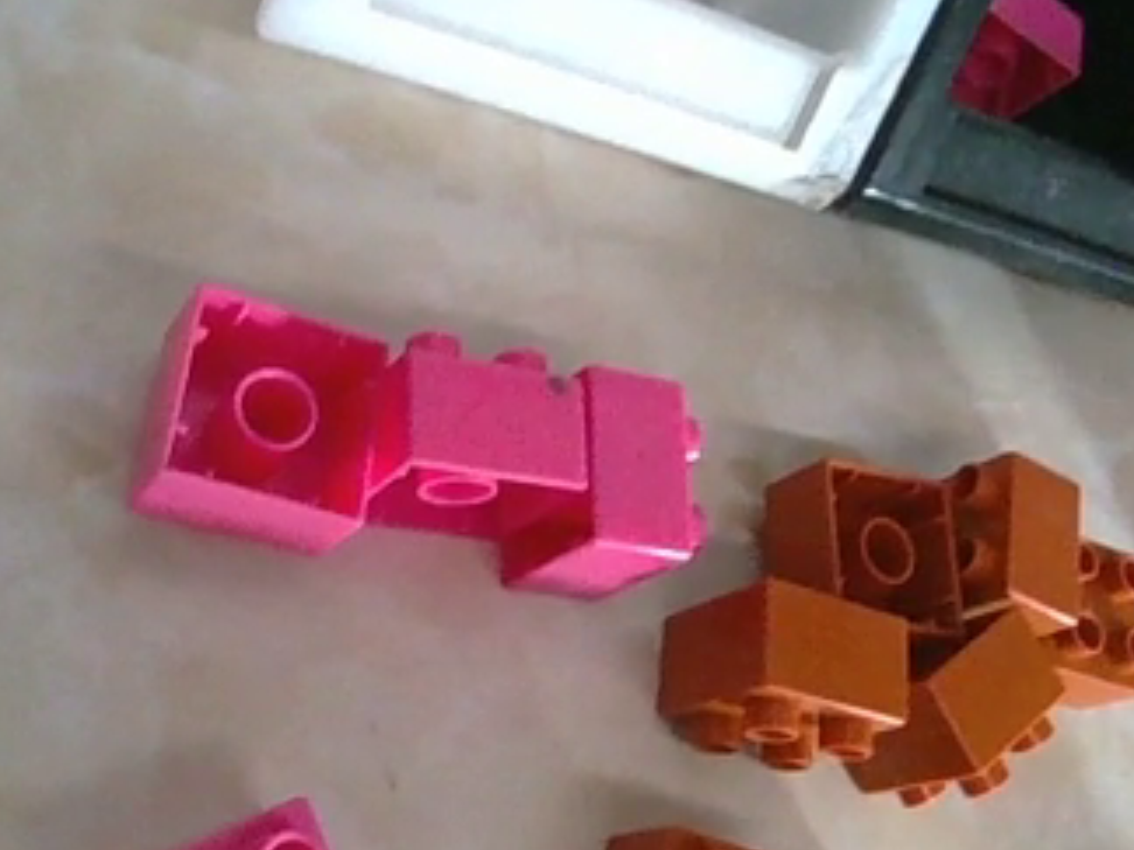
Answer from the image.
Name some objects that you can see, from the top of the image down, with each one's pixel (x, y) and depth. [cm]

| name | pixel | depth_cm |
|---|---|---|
| pink toy brick | [257, 425] | 20.8 |
| pink toy brick | [456, 438] | 21.1 |
| brown toy brick | [1016, 515] | 26.9 |
| pink toy brick | [635, 519] | 22.3 |
| brown toy brick | [869, 536] | 26.7 |
| brown toy brick | [789, 673] | 22.8 |
| brown toy brick | [992, 701] | 24.9 |

